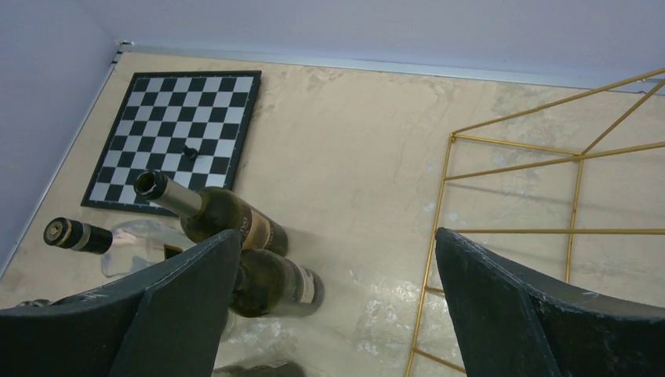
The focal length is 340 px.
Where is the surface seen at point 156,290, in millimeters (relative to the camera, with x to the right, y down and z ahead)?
(-43, 23, 80)

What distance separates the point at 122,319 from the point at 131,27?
3.079 feet

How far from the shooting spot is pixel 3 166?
67.9 cm

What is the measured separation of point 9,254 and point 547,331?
3.145 ft

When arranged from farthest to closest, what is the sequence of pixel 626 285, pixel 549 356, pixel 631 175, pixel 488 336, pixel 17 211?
pixel 17 211, pixel 631 175, pixel 626 285, pixel 488 336, pixel 549 356

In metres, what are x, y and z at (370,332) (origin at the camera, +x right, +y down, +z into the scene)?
(0.047, 0.205, 0.500)

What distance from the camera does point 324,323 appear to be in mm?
517

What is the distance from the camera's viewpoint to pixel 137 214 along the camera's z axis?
2.129ft

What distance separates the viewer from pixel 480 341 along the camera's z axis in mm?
100

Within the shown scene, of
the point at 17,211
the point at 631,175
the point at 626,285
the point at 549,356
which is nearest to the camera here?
the point at 549,356

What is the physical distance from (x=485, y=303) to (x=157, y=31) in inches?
35.97

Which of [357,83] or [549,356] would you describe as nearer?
[549,356]

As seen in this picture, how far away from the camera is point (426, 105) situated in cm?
60.6

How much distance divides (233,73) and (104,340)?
0.713m

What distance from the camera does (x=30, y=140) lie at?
71.6 centimetres

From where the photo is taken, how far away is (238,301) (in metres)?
0.331

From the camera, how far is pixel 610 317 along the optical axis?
0.054 m

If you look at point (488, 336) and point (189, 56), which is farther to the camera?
point (189, 56)

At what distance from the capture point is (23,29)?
68.2 cm

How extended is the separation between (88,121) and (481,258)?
0.929 m

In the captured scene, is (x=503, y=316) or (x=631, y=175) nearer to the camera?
(x=503, y=316)

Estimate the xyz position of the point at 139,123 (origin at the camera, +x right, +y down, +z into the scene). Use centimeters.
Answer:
(-41.7, -14.5, 70.6)

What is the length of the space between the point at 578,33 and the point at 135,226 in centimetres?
67.5
